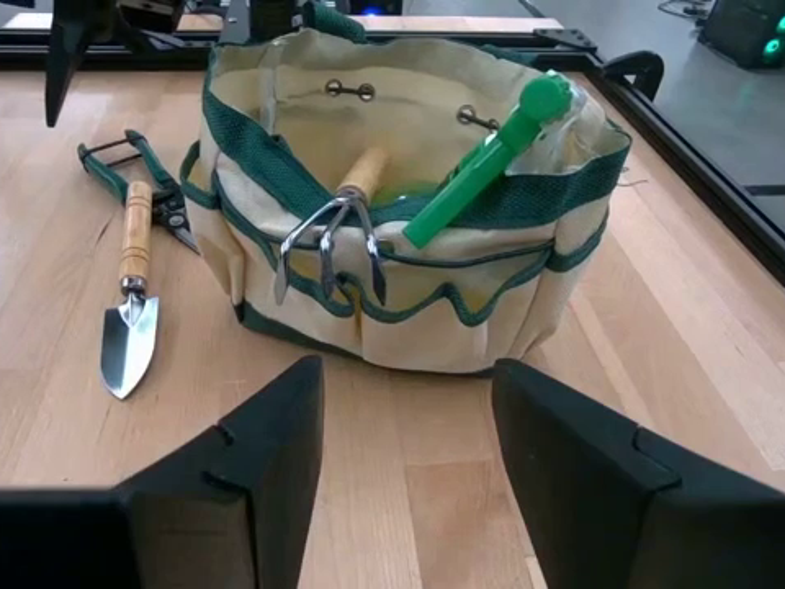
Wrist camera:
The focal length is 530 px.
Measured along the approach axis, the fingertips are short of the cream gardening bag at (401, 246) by 0.112 meters.
